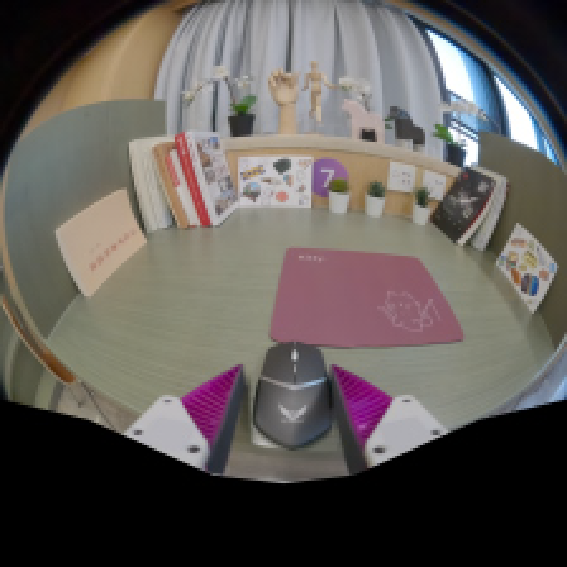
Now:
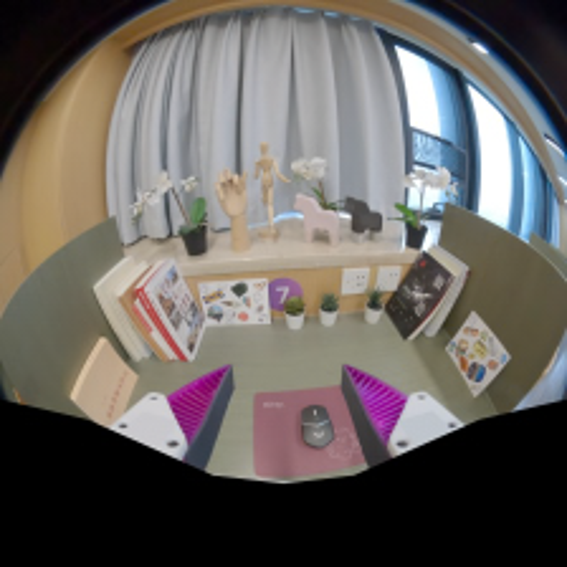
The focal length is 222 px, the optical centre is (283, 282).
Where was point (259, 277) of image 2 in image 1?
[304, 154]
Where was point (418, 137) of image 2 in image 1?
[455, 100]
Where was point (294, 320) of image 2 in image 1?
[339, 200]
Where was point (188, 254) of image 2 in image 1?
[232, 135]
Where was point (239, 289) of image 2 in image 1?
[281, 165]
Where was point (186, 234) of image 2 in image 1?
[233, 117]
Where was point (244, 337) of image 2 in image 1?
[280, 213]
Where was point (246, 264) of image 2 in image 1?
[292, 140]
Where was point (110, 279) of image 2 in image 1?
[148, 141]
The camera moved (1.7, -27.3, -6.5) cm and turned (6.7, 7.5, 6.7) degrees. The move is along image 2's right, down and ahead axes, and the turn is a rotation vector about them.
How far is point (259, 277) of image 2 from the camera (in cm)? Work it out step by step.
In image 1: (304, 154)
Lens distortion: too large to triangulate
Depth by eye ≈ 64.3 cm
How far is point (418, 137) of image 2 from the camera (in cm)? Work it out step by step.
In image 1: (455, 100)
Lens distortion: too large to triangulate
Depth by eye ≈ 88.9 cm
